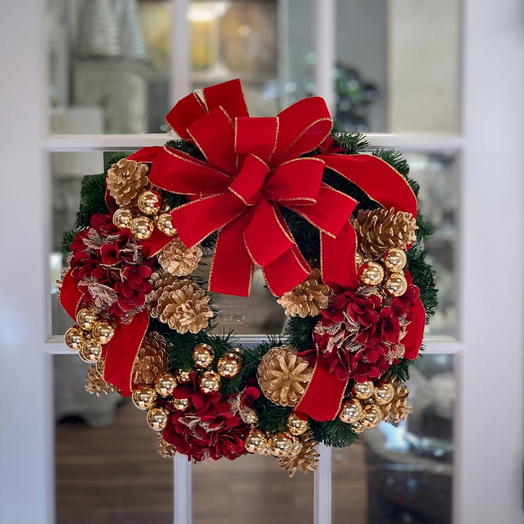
Work out whether the red velvet bow at [249, 186] or the surface at [471, 265] is the more distant one.
Options: the red velvet bow at [249, 186] | the surface at [471, 265]

the surface at [471, 265]

Depth to the surface at [279, 266], please.
Options: 268 centimeters | 64 centimeters | 131 centimeters | 550 centimeters

131 centimeters

Tell me how far into the scene the christmas wreath at [247, 225] sits, measured from the camera.
Options: 496 centimeters | 133 centimeters | 957 centimeters | 257 centimeters

133 centimeters

The pinecone cluster at [178, 303] is how far from the christmas wreath at [247, 225]?
Options: 16 centimeters | 31 centimeters

16 centimeters

Let me know the depth of the red hydrangea flower at [207, 426].
Options: 31 centimeters | 51 centimeters | 135 centimeters | 83 centimeters

135 centimeters

